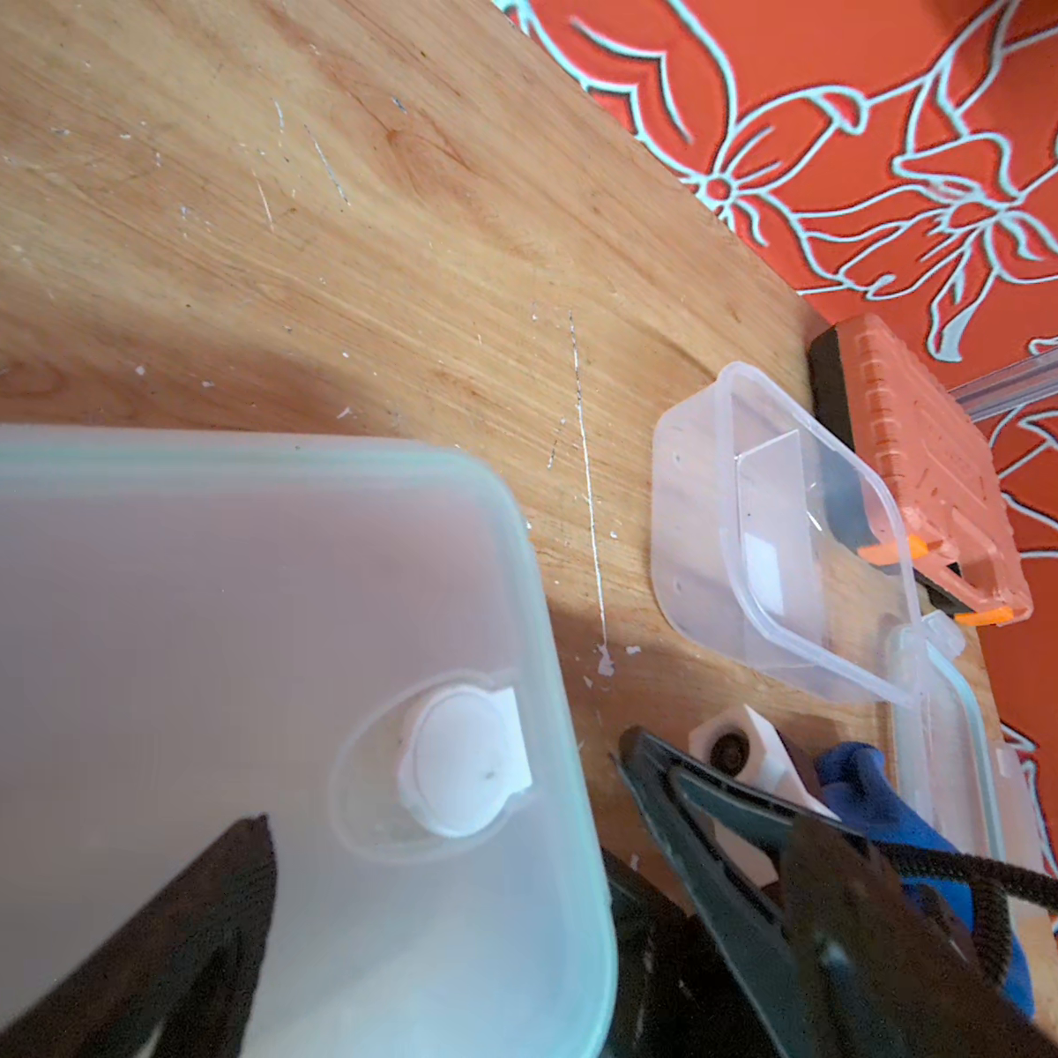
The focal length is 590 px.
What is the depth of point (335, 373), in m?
0.216
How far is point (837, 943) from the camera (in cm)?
7.7
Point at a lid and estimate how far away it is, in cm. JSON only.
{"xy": [18, 651], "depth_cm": 14.1}
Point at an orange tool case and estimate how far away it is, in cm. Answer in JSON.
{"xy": [888, 409], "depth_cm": 44.7}
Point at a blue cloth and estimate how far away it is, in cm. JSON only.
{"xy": [859, 795], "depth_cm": 30.4}
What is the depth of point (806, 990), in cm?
8.5
